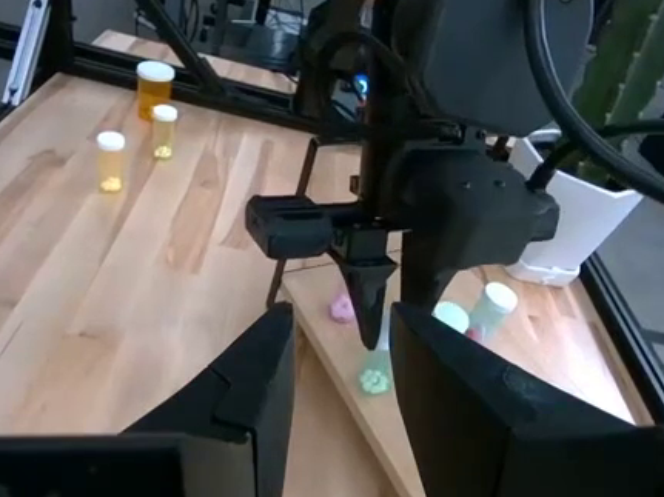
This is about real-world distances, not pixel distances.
The spot at pixel (83,62) lies at a distance from the spot at pixel (435,126) of about 0.609 m.
Judging by eye, the spot at pixel (435,126) is 0.253 m from the camera.
From the lens, the spot at pixel (518,376) is about 0.075 m away.
Going straight from the spot at pixel (287,133) to the spot at pixel (127,188) covers 0.263 m.
Depth-wise, of the spot at pixel (127,188) and the spot at pixel (370,325), the nearer is the spot at pixel (370,325).
The distance between the lens and the spot at pixel (338,333) is 0.400 m.
The range from the camera to the spot at pixel (83,62) is 0.669 m.
The depth of the spot at pixel (287,133) is 0.711 m.
